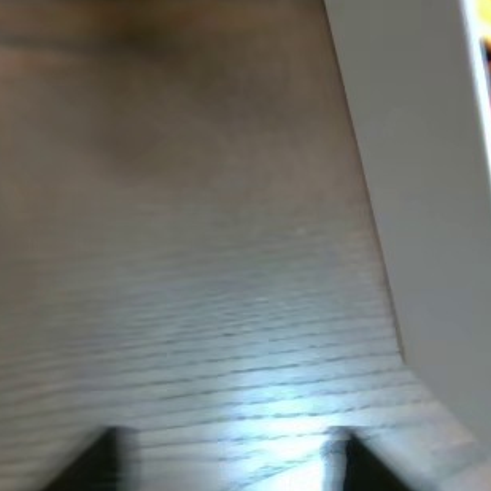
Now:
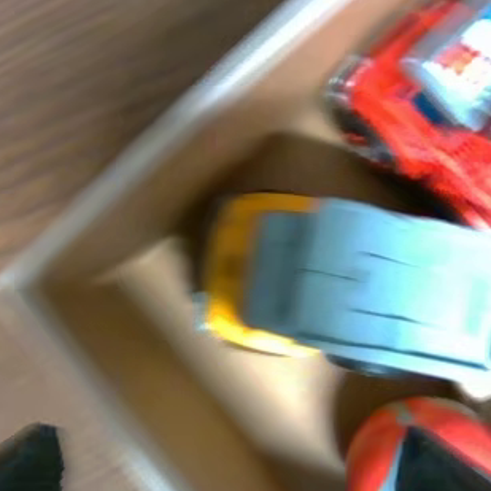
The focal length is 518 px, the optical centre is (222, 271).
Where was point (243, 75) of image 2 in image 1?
out of view
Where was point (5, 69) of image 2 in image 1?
out of view
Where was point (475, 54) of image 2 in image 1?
out of view
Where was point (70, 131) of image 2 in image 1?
out of view
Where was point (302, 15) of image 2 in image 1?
out of view
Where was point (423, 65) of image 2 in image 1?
out of view
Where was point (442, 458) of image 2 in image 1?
on the gripper
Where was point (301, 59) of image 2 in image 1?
out of view
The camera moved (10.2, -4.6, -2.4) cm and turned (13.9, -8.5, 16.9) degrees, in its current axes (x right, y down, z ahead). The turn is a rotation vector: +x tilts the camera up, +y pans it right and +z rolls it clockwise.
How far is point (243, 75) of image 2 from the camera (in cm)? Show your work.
Match in image 1: out of view, so can't triangulate
Depth ≈ 12.9 cm
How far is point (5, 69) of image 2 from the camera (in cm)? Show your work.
Match in image 1: out of view, so can't triangulate
Depth ≈ 24.1 cm
